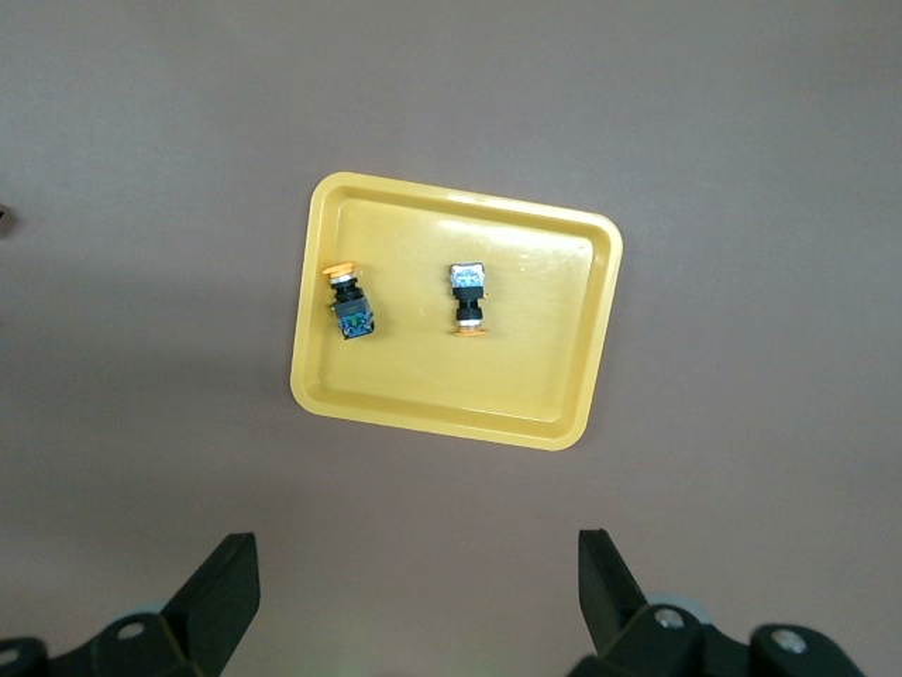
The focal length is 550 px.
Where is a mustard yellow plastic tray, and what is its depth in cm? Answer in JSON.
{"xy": [515, 384], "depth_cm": 62.8}
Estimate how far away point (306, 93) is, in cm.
57.8
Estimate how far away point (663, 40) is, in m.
0.57
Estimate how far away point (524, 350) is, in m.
0.62
